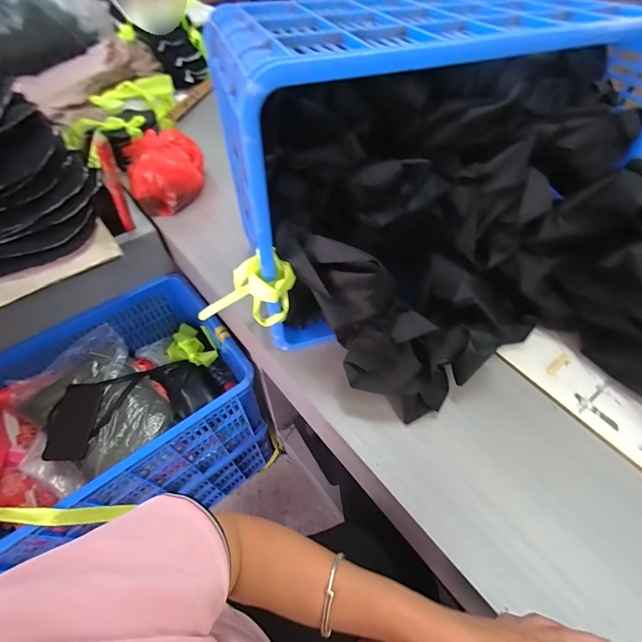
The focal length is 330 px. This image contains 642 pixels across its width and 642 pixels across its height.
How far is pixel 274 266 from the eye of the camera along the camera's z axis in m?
0.439

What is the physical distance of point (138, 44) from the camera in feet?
3.681

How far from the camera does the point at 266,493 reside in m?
1.101

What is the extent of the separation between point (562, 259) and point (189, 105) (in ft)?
3.935

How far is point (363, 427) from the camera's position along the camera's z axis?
51.8 centimetres

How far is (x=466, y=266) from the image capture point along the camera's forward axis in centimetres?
50.8

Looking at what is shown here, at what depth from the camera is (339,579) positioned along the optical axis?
312 millimetres

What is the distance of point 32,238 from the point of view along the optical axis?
26.20 inches

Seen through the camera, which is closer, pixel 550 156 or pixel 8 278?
pixel 550 156

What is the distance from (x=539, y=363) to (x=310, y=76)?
55.9cm

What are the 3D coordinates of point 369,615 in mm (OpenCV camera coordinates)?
(42, 257, 290)

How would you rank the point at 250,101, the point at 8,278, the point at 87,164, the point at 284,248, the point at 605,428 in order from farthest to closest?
1. the point at 87,164
2. the point at 8,278
3. the point at 605,428
4. the point at 284,248
5. the point at 250,101

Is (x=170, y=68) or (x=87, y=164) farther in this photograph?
(x=170, y=68)

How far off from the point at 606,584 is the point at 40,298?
1.037 meters

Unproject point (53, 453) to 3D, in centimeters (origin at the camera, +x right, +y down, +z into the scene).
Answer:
(-55.5, 27.6, 69.0)

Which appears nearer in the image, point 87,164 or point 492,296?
point 492,296

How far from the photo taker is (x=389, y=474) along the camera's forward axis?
0.486 metres

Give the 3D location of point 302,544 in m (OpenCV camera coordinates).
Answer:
(-0.021, 0.244, 0.363)

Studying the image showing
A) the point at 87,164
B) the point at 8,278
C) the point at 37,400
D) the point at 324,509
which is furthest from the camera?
the point at 324,509

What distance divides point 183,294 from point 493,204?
76.8 centimetres

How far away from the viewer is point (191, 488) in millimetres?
862

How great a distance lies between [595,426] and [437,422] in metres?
0.237

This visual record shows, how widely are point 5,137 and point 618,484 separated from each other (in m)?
1.143
